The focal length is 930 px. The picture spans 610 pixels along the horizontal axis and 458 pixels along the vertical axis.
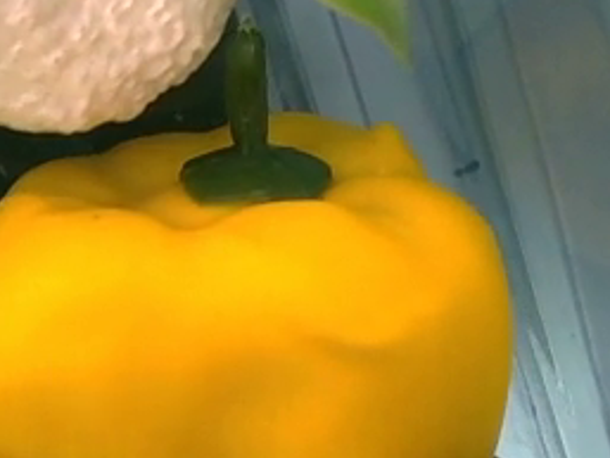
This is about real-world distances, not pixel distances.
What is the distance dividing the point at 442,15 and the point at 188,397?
9.9 cm

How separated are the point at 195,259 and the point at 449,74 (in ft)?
0.285

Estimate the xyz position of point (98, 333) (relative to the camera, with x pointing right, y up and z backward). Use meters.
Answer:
(-0.022, -0.011, -0.098)

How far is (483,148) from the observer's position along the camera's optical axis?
0.574 ft

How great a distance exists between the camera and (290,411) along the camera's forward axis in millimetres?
100

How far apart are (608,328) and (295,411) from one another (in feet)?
0.329

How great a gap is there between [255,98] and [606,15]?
8.5 cm

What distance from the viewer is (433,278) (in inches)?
4.15

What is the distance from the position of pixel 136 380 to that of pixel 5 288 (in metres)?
0.018

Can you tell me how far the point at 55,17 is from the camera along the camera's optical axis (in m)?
0.097

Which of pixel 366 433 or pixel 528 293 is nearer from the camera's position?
pixel 366 433

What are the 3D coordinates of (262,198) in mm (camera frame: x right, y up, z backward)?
(-5, 3, -109)

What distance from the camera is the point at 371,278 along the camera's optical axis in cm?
10.2

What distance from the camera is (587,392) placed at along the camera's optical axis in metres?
0.182

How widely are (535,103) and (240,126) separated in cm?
7.7

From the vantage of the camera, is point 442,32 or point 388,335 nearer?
point 388,335

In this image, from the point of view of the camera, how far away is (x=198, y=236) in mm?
103

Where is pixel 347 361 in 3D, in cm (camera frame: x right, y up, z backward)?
(0.5, -1.4, -9.9)

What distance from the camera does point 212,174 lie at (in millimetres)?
110

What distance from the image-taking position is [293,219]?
0.341ft

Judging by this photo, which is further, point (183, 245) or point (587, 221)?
point (587, 221)
